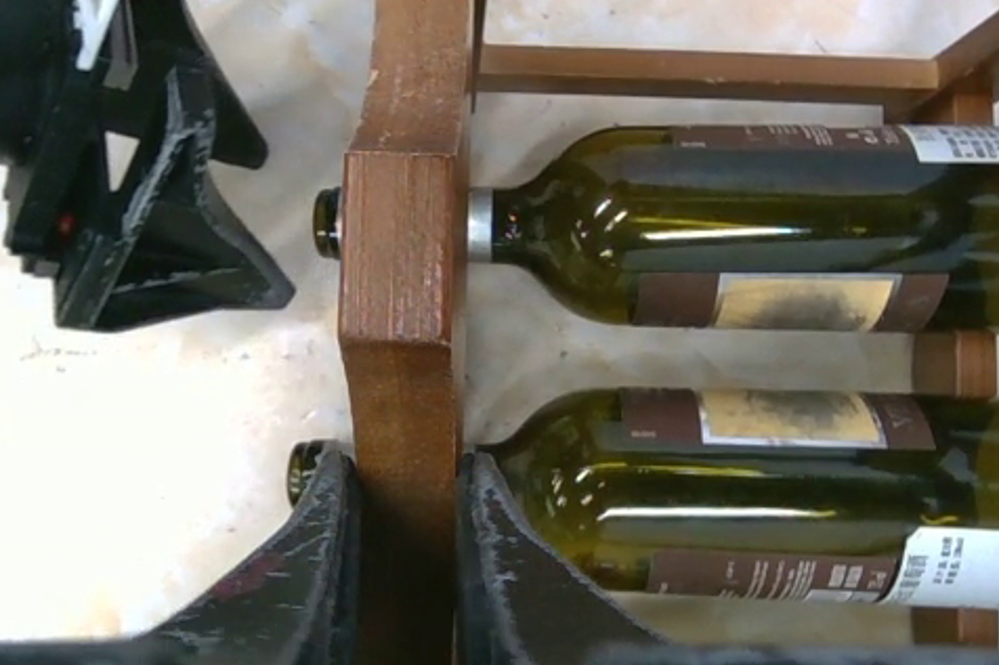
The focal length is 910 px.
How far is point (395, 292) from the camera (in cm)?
11.7
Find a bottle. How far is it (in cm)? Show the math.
Pixel: (890, 229)
Edge pixels: (783, 126), (783, 328)
Size in the image = 328 − 126 = 202 px
Physical size ≈ 7.0 cm
Depth = focal length × physical size ÷ size in the image = 910 × 7.0 ÷ 202 = 31.5 cm
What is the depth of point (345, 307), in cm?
11.8
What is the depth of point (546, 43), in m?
0.389
